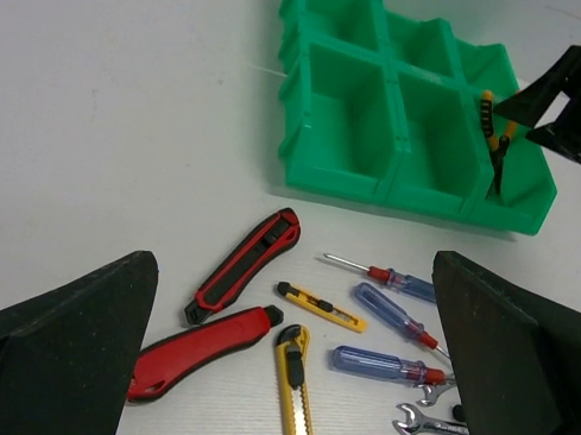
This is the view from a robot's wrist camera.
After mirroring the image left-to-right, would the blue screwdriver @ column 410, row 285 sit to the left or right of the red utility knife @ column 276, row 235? left
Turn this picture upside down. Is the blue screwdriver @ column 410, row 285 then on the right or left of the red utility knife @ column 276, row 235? left
